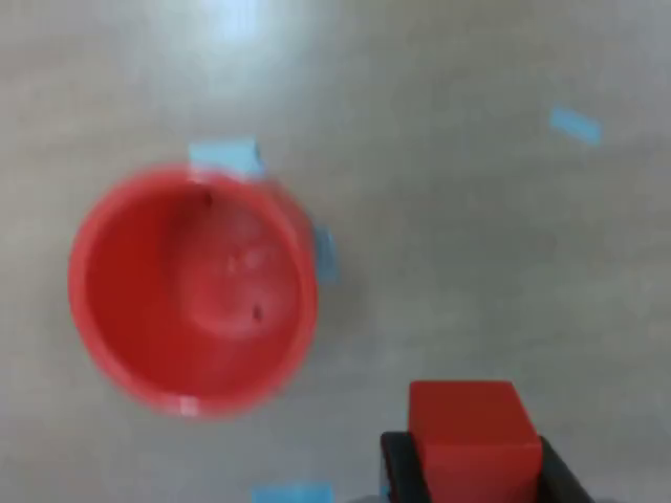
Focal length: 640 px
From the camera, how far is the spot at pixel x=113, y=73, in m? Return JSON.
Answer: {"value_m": 0.302}
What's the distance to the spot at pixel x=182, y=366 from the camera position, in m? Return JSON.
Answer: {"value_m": 0.275}
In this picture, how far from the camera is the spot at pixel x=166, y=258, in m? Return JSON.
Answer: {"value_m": 0.307}
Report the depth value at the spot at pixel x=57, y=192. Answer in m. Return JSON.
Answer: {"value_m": 0.318}
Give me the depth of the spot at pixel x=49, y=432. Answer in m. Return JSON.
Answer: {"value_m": 0.348}
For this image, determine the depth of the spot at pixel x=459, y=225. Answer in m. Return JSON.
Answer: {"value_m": 0.304}
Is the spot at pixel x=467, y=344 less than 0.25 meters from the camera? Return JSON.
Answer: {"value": false}
